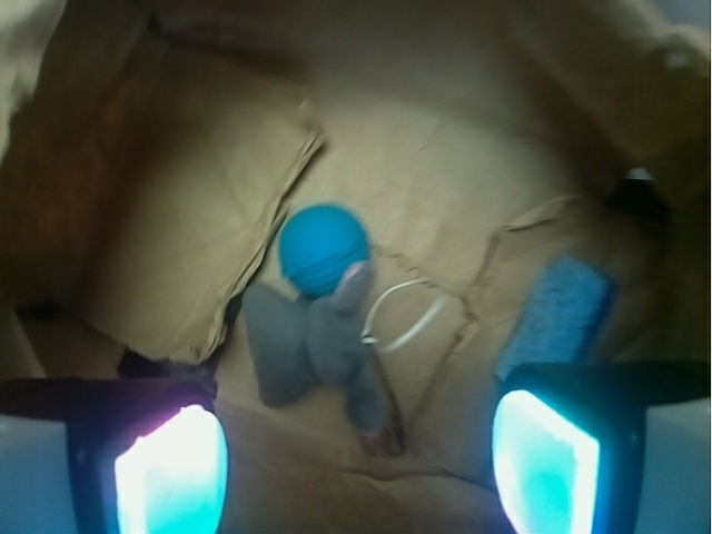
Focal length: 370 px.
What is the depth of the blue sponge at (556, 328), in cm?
15.4
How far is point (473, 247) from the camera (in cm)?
18.1
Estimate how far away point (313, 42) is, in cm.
17.4
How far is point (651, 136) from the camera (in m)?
0.12
